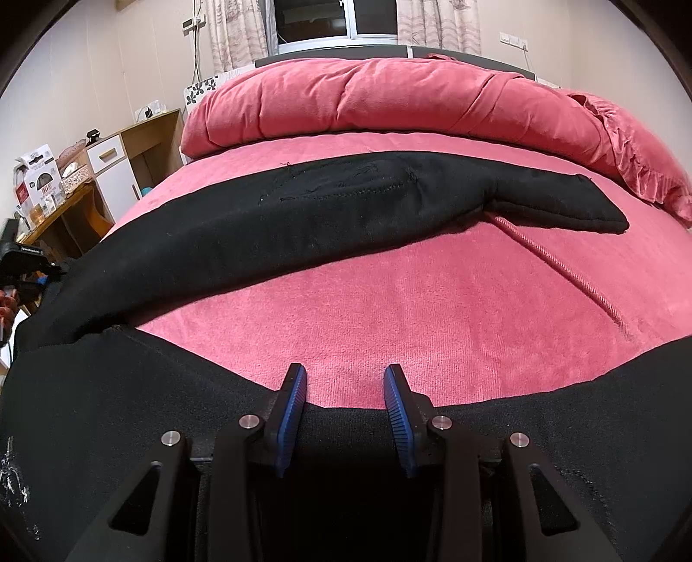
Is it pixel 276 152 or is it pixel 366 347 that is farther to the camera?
pixel 276 152

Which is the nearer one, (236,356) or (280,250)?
(236,356)

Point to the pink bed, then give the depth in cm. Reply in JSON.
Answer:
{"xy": [389, 303], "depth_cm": 13.7}

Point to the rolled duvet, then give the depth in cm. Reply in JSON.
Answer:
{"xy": [389, 100], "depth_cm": 40.6}

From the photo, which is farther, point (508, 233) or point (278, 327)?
point (508, 233)

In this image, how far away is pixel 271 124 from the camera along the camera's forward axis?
0.474 m

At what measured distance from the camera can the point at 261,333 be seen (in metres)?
0.132

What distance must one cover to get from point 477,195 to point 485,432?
0.540ft

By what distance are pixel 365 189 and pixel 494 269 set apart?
99 millimetres

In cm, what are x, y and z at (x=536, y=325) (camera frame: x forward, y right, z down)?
(11.6, 10.4, 1.3)

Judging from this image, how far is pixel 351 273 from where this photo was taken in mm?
156

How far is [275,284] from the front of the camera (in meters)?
0.157

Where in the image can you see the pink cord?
(562, 268)

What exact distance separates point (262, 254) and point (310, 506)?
0.447ft

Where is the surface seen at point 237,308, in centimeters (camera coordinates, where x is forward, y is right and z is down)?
(14.7, -6.2, 0.4)

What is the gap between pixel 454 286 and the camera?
14.1 cm

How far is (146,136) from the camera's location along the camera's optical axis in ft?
3.959

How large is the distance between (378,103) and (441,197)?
1.297 feet

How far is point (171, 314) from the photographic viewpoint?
0.491 ft

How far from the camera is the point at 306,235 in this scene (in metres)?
0.160
